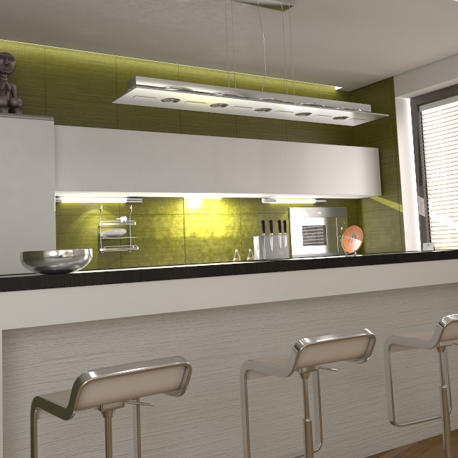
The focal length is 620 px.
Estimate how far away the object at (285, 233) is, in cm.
517.3
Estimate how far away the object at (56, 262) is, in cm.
280.9
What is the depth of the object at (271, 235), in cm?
509.5
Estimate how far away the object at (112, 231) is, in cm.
441.9
